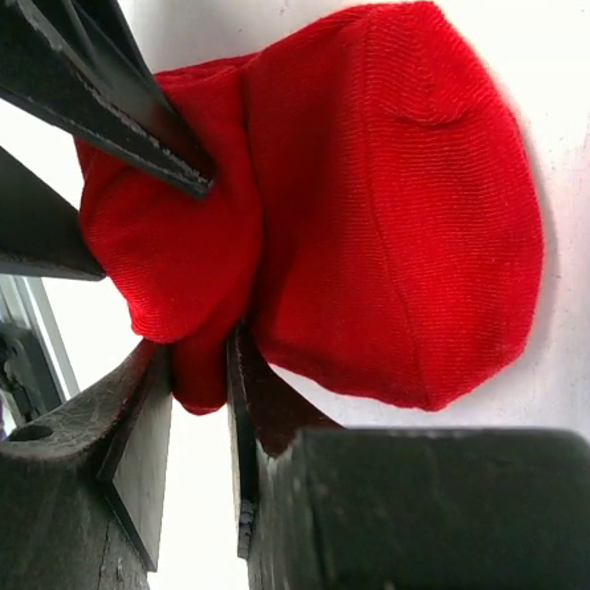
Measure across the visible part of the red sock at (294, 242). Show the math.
Actual span ≈ 8.5 cm
Endpoints: (127, 300), (527, 162)
Apparent span = √((527 − 127)² + (300 − 162)²) = 423 px
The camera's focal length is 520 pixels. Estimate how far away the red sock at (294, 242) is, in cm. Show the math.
Depth = focal length × actual span ÷ apparent span = 520 × 8.5 ÷ 423 = 10.4 cm
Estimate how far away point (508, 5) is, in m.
0.086
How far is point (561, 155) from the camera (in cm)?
8.8
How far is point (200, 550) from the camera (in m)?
0.245
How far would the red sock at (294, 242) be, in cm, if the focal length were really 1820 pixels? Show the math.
Depth = focal length × actual span ÷ apparent span = 1820 × 8.5 ÷ 423 = 36.6 cm
